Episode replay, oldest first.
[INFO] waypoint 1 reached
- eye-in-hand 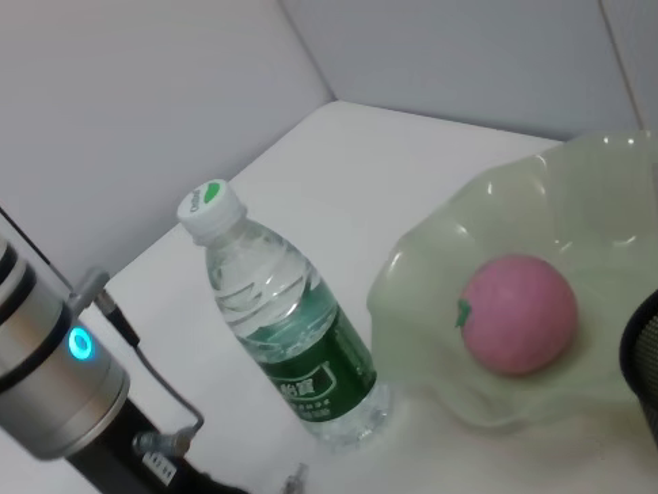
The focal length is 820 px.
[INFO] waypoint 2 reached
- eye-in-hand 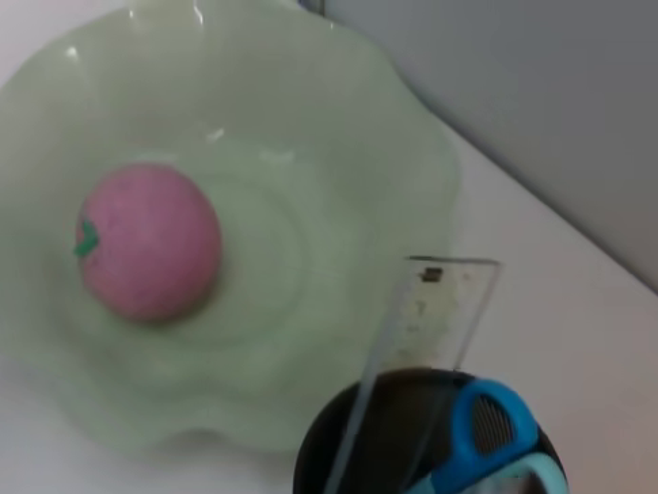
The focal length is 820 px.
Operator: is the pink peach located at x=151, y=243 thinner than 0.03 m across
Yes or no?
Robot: no
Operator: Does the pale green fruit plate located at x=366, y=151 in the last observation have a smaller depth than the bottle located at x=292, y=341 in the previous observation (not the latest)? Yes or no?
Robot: yes
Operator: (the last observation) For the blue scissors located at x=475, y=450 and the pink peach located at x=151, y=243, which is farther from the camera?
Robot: pink peach
